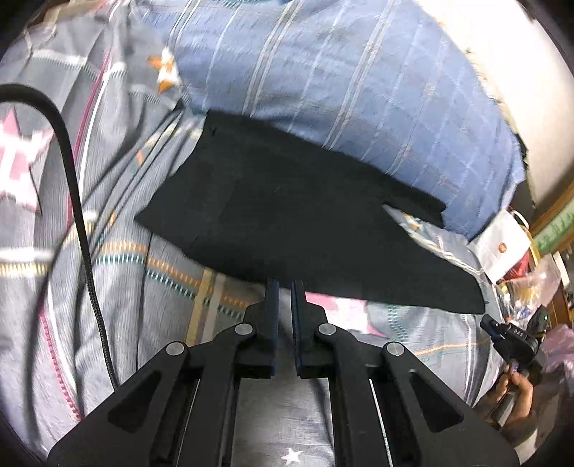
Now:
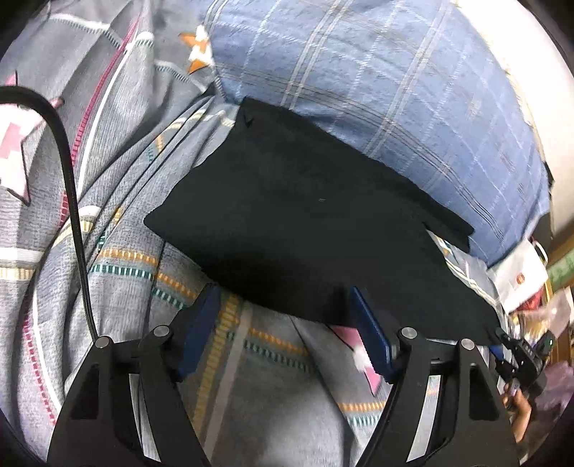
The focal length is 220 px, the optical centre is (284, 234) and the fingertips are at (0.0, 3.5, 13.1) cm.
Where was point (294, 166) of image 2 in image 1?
[257, 165]
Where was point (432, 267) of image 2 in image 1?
[399, 243]
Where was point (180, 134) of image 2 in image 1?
[156, 148]
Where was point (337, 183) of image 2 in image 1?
[299, 176]
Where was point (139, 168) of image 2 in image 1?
[125, 180]
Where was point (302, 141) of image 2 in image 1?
[262, 143]
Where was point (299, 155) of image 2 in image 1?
[261, 155]
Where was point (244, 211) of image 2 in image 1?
[216, 206]
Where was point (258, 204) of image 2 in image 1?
[228, 200]
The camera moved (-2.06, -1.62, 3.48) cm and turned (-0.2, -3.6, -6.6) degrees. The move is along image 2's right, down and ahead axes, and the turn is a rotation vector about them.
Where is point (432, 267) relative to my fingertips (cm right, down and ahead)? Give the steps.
Same point in image 1: (399, 243)
Lens distortion: too large to triangulate
Estimated depth ≈ 21.6 cm
Right of the camera ≈ 17.4 cm
Down from the camera ≈ 3.9 cm
From the fingertips = (right, down, depth) - fingertips = (17.4, 3.9, 21.6) - (0.0, 3.5, 13.1) = (17.4, 0.4, 8.5) cm
If I closed now, would that point be between the fingertips? no
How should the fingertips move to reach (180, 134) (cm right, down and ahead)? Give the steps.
Same point in image 1: (156, 148)
Lens distortion: too large to triangulate
Estimated depth ≈ 18.3 cm
Right of the camera ≈ -10.3 cm
Down from the camera ≈ -9.8 cm
From the fingertips = (right, down, depth) - fingertips = (-10.3, -9.8, 18.3) - (0.0, 3.5, 13.1) = (-10.3, -13.3, 5.2) cm
If I closed now, would that point be between the fingertips? no
